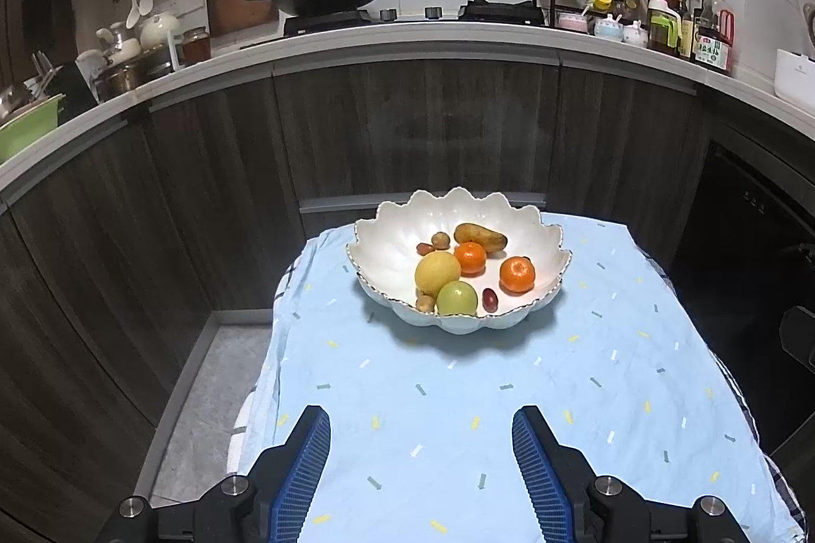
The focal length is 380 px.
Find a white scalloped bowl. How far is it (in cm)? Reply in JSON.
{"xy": [382, 255], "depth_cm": 52.0}
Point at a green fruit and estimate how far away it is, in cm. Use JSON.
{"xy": [457, 299], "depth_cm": 42.3}
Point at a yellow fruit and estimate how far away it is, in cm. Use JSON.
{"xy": [437, 269], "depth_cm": 44.7}
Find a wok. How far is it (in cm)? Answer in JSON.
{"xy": [328, 0], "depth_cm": 65.8}
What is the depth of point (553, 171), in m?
0.775
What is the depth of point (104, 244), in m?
0.594
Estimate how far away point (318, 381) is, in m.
0.391
